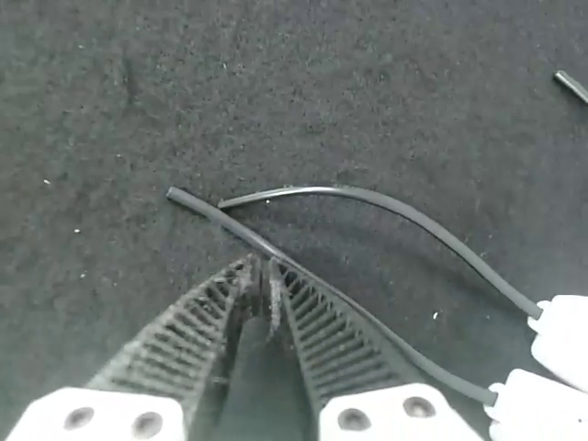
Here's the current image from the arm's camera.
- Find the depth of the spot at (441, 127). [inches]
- 6.5 inches
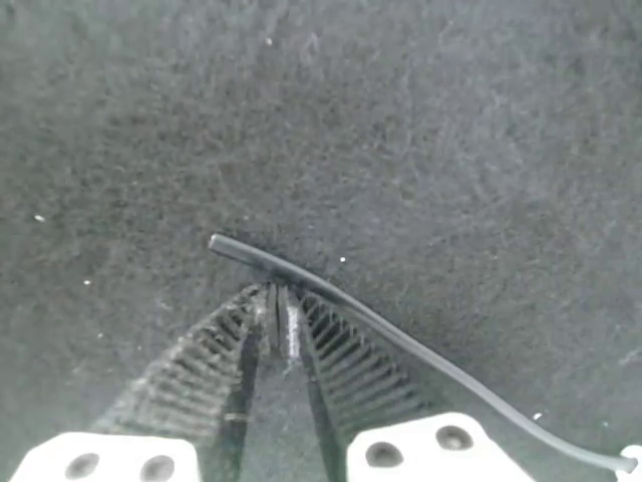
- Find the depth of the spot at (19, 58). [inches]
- 3.8 inches
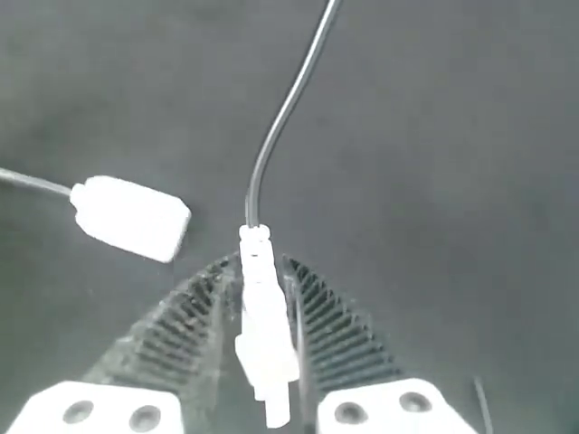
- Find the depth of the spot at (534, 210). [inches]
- 9.9 inches
